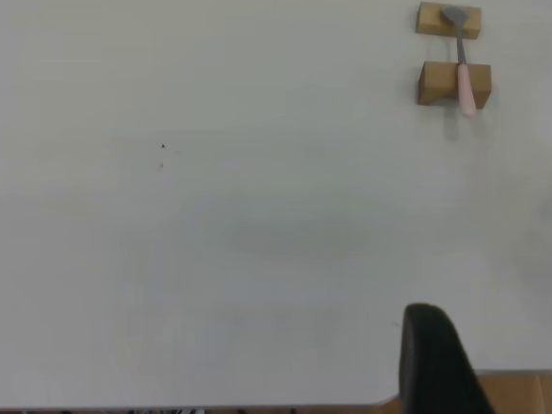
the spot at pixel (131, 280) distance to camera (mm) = 497
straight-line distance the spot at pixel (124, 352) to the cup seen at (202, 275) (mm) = not visible
